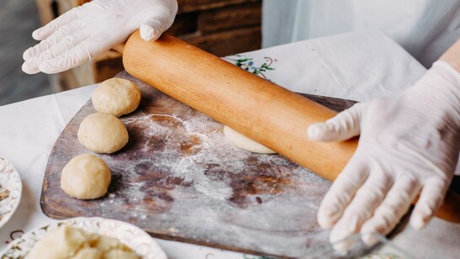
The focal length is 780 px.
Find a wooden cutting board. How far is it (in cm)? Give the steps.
Position in the image: (197, 183)
Endpoints: (50, 153), (315, 208)
Size in pixels = sqrt((315 - 50)**2 + (208 - 153)**2) = 271 px
True size ~ 29.0 cm
Depth = focal length * true size / size in pixels = 780 * 29.0 / 271 = 83.5 cm
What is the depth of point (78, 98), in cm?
99.1
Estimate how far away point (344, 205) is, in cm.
75.8
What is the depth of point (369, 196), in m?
0.750
